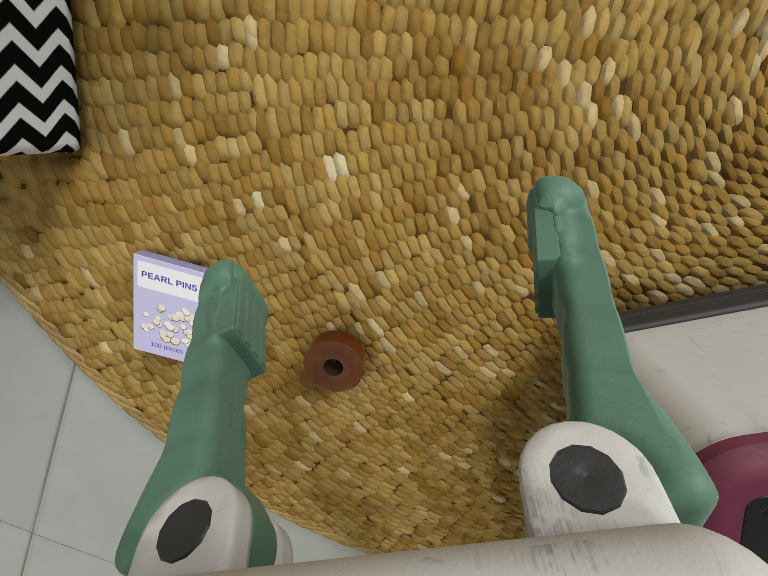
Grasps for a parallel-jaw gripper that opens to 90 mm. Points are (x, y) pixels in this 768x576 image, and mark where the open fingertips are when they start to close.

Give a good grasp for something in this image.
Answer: [[303, 347], [368, 366]]

